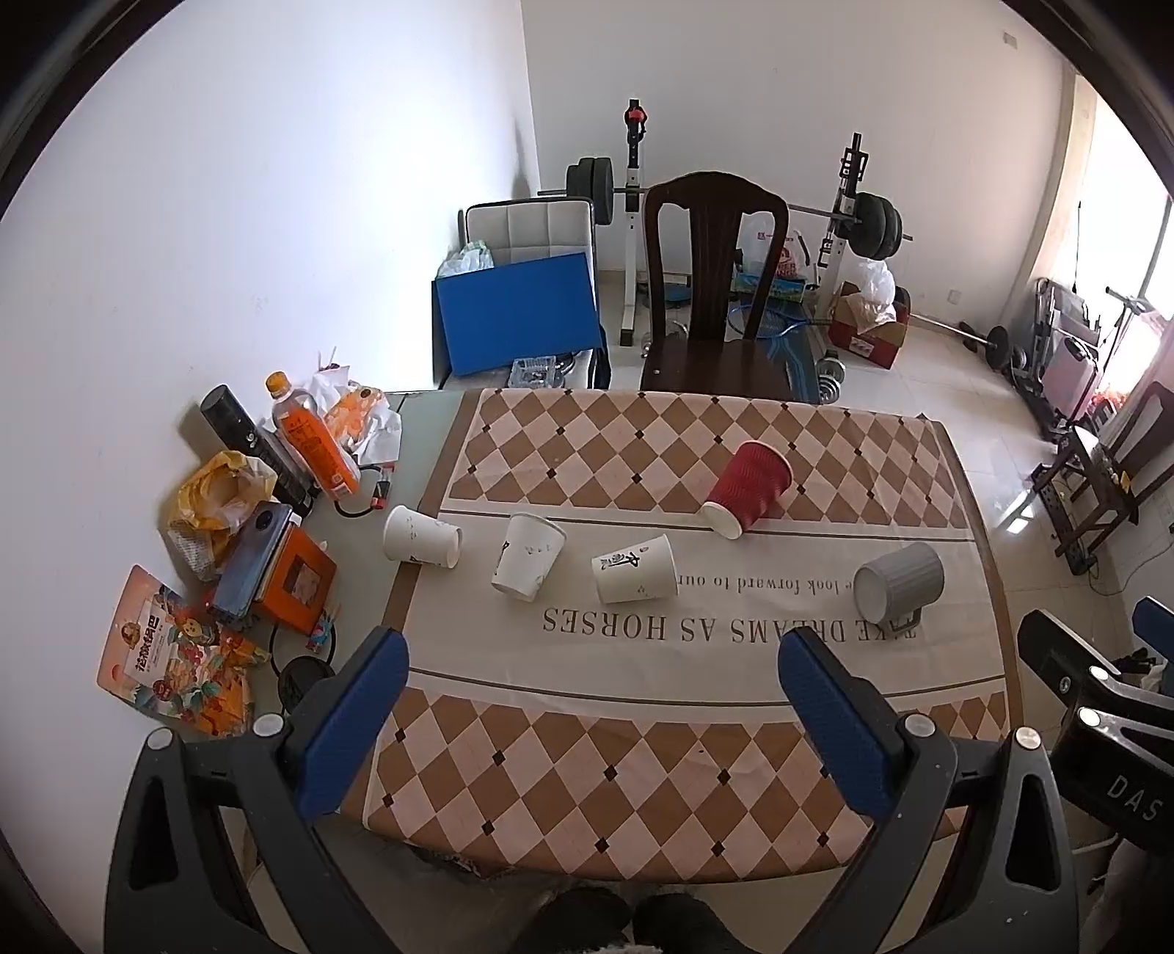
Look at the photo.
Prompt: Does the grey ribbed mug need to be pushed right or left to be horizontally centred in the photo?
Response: left

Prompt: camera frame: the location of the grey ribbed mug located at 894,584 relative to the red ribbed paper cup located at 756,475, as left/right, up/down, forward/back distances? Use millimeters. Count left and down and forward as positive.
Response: -148, 131, -108

